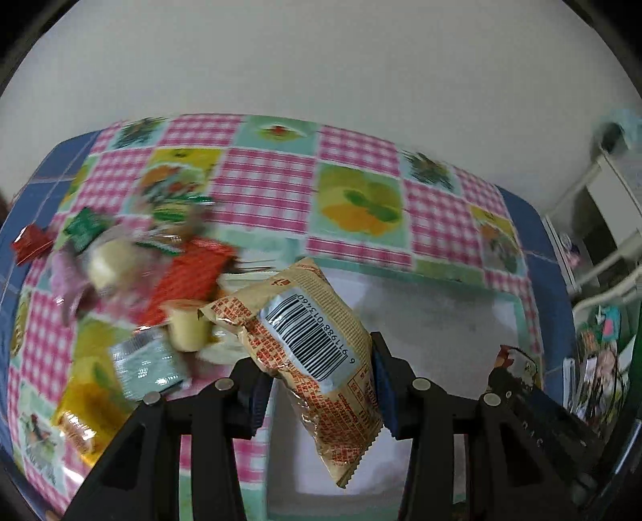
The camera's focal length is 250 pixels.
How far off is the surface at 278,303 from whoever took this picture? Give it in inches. Roughly 3.6 inches from the viewpoint.
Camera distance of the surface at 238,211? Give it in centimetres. It's roughly 25.9 centimetres from the lens.
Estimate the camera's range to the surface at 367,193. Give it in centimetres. Close to 29.9 centimetres.
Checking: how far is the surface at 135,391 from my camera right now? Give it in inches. About 5.6 inches.
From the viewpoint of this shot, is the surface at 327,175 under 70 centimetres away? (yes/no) yes
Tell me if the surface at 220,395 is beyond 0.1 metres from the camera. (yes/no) no
